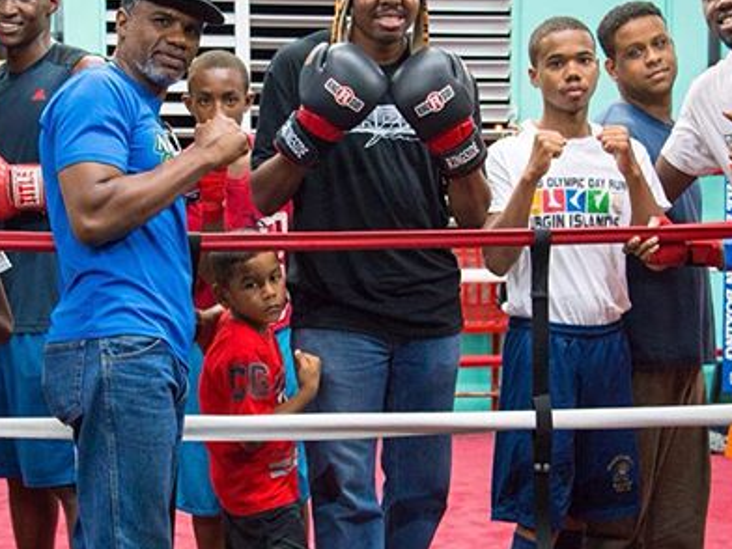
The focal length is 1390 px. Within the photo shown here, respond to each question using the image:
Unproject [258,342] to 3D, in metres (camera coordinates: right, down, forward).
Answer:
(-0.19, 0.12, 2.42)

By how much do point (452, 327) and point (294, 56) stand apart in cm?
54

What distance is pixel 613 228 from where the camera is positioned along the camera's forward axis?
214cm

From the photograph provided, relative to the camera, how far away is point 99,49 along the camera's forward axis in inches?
251

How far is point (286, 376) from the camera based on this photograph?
273 centimetres

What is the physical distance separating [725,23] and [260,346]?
110 centimetres

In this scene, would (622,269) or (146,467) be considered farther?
(622,269)

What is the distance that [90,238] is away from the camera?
1813 mm

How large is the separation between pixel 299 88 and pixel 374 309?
1.26 feet

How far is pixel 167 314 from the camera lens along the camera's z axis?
6.13ft

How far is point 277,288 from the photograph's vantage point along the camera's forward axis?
243 centimetres

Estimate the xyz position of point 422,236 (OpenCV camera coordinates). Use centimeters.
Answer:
(9, -6, 209)

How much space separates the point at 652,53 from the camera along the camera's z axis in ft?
9.47

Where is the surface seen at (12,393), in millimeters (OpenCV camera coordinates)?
(-708, 237, 2772)

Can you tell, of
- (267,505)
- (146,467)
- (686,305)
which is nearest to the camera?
(146,467)

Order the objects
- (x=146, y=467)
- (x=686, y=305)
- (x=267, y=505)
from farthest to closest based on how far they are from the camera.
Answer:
(x=686, y=305) > (x=267, y=505) > (x=146, y=467)

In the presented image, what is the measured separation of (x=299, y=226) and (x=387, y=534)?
567 millimetres

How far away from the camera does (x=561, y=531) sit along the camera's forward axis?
8.37 ft

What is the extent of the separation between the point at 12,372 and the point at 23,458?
0.18 m

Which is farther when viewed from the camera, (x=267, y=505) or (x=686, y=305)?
(x=686, y=305)

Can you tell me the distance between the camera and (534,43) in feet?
8.61

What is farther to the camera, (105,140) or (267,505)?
(267,505)

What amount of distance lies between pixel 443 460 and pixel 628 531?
0.44 meters
